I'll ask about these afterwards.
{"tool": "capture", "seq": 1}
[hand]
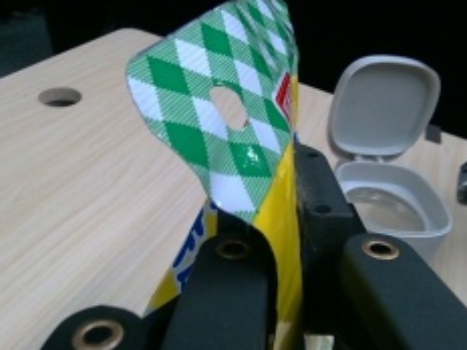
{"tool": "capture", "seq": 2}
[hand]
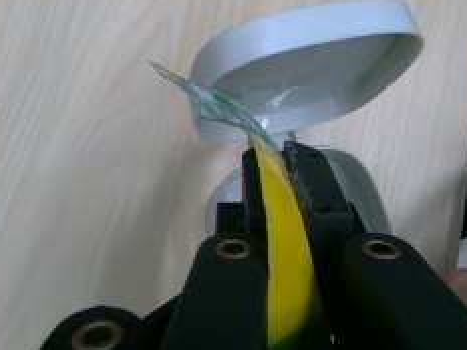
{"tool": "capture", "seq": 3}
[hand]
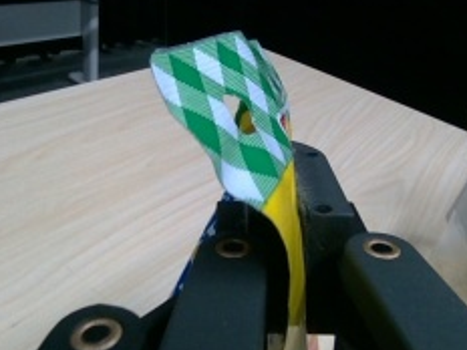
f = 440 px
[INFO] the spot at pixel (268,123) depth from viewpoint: 3.0 inches
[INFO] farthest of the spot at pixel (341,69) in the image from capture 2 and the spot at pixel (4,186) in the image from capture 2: The spot at pixel (4,186) in the image from capture 2
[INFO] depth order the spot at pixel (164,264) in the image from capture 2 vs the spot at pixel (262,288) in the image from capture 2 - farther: The spot at pixel (164,264) in the image from capture 2
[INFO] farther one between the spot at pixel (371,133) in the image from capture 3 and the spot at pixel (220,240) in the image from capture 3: The spot at pixel (371,133) in the image from capture 3
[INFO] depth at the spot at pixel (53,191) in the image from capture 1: 15.8 inches
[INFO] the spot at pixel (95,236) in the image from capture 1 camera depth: 14.5 inches
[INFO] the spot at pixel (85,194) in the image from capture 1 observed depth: 16.0 inches
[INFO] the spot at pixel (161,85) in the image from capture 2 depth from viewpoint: 11.5 inches
